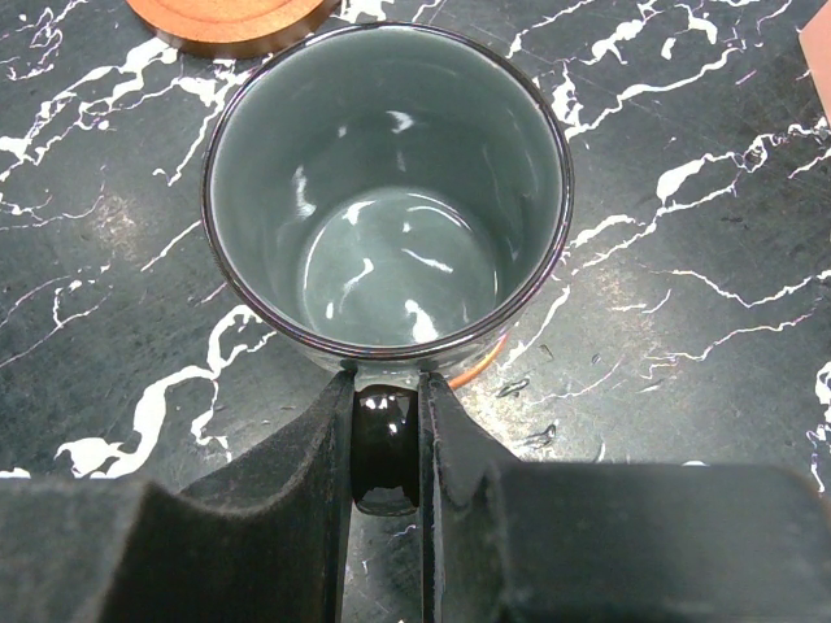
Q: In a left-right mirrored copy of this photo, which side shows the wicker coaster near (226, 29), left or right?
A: right
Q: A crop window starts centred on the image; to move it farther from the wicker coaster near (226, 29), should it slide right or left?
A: right
